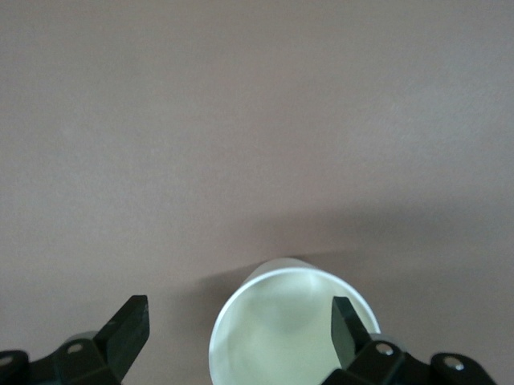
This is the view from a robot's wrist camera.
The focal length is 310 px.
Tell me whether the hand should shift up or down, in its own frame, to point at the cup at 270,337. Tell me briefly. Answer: It's down.
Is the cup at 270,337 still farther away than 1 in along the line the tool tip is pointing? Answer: yes
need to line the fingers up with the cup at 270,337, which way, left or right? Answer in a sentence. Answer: With the gripper as reference, the cup at 270,337 sits to the right.
